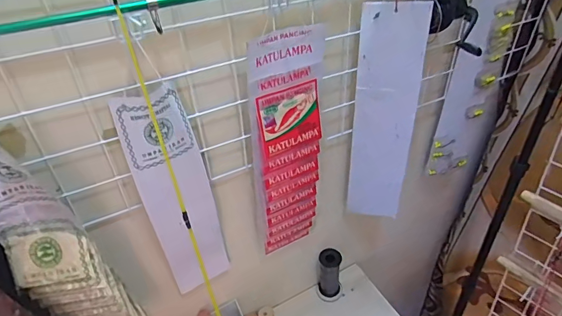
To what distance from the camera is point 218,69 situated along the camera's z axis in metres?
0.51

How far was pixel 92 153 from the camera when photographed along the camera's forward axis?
0.49 metres

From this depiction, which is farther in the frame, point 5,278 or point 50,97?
point 5,278

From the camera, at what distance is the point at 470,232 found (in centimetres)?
100.4

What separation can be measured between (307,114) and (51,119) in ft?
1.06

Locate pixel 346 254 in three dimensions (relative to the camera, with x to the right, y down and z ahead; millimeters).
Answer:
(162, 238, 961)

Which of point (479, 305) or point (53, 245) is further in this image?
point (479, 305)

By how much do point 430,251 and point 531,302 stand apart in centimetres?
25.6

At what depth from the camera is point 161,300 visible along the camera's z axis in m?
0.68

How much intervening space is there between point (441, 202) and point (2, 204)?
2.874ft

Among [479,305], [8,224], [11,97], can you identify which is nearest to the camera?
[11,97]

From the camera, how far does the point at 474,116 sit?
776 millimetres

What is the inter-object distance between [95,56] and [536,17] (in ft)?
2.51

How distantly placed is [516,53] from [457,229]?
0.48 m

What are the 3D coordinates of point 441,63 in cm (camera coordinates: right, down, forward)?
(29.8, -17.5, 71.0)

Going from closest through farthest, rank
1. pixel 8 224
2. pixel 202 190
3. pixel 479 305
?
pixel 8 224 → pixel 202 190 → pixel 479 305

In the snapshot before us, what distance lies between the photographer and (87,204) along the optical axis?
20.50 inches

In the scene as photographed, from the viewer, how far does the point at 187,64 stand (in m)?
0.48

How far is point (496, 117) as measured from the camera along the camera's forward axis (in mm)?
886

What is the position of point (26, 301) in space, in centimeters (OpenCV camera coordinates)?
(-32.4, 18.2, 51.4)

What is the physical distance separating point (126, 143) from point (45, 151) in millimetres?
85

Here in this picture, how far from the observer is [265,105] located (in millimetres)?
539

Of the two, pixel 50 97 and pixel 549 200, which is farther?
pixel 549 200
